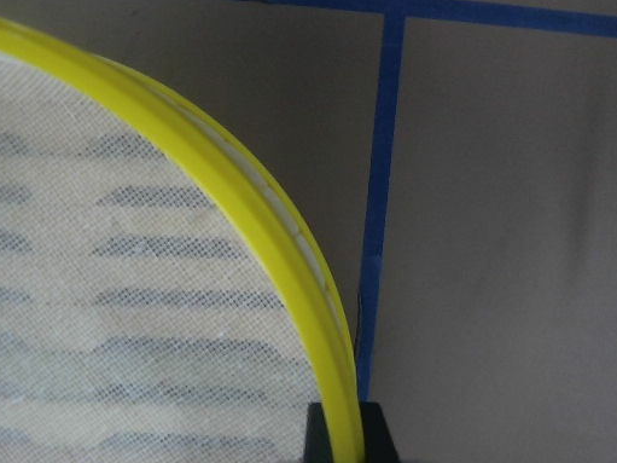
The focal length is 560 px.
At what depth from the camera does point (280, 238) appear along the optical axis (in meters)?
0.11

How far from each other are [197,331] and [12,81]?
82 millimetres

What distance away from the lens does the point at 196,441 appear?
16.4 cm

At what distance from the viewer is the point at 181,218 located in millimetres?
154

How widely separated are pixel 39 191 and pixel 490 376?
0.23 metres

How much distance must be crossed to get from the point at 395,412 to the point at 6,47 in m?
0.25

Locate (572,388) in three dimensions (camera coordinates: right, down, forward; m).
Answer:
(0.138, 0.082, 0.292)

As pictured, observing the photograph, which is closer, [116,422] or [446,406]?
[116,422]

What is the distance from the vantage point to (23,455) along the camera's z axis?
167 millimetres

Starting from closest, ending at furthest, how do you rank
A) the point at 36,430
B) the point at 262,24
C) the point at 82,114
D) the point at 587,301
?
the point at 82,114, the point at 36,430, the point at 262,24, the point at 587,301

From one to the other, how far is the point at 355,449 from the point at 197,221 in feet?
0.23

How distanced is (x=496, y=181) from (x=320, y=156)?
8.7 centimetres

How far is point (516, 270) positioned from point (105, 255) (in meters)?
0.20

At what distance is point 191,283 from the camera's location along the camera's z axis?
157mm

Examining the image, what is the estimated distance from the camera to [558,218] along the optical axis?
277 millimetres

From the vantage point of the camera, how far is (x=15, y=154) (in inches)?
5.99

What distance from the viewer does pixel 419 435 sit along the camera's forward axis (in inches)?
11.46

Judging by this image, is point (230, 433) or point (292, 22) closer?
point (230, 433)

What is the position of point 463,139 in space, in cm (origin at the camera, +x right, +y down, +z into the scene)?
(7.4, -4.4, 26.9)

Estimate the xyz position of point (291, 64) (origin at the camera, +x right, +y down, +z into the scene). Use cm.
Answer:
(-0.8, -7.8, 25.9)

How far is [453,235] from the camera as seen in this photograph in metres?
0.28

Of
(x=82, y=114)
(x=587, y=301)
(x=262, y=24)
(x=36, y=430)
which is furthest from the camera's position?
(x=587, y=301)

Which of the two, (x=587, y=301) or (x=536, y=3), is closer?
(x=536, y=3)
